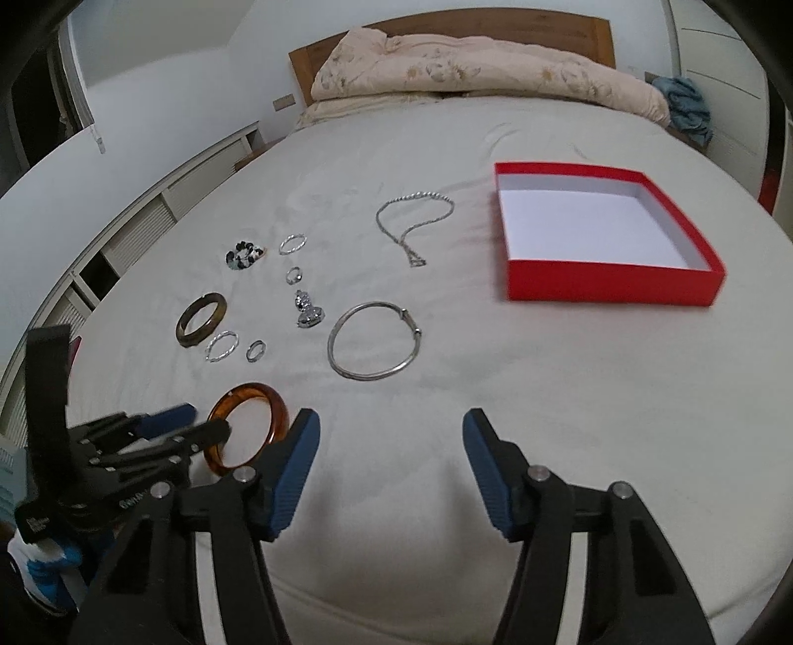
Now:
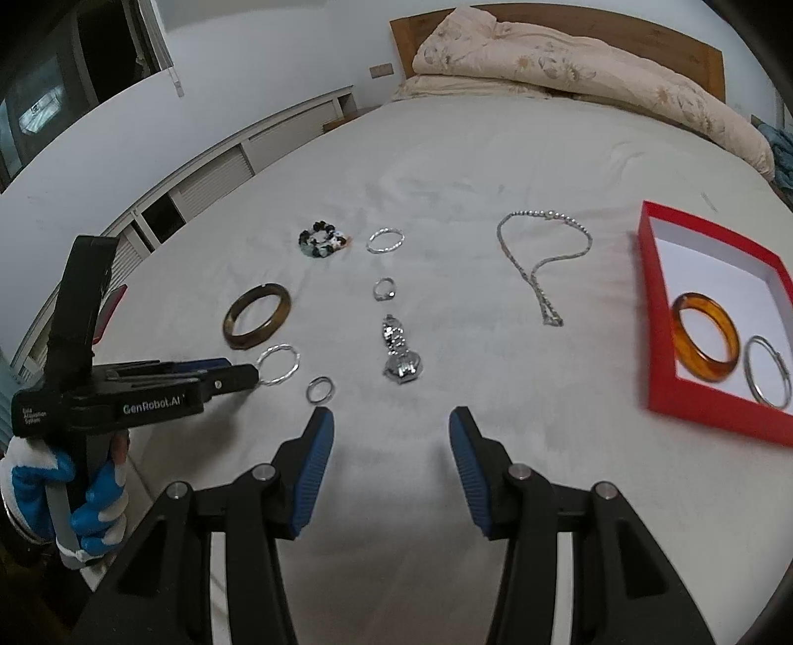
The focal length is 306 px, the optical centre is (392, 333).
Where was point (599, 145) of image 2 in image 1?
[476, 132]
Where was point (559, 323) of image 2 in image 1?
[422, 263]
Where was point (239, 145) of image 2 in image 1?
[160, 195]
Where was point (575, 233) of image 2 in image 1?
[440, 203]
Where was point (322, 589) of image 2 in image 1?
hidden
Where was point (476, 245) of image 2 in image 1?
[359, 230]
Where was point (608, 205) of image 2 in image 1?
[473, 177]
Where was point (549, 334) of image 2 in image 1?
[415, 272]
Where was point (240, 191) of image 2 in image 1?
[168, 236]
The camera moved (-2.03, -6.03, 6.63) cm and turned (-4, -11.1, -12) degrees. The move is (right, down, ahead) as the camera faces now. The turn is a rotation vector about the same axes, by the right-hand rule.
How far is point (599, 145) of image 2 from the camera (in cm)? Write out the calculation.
Same point in image 1: (476, 132)
Lens distortion: too large to triangulate
Depth ≈ 39.2 cm
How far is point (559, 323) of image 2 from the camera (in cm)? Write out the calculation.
Same point in image 1: (422, 263)
Lens distortion: too large to triangulate
Depth ≈ 18.3 cm
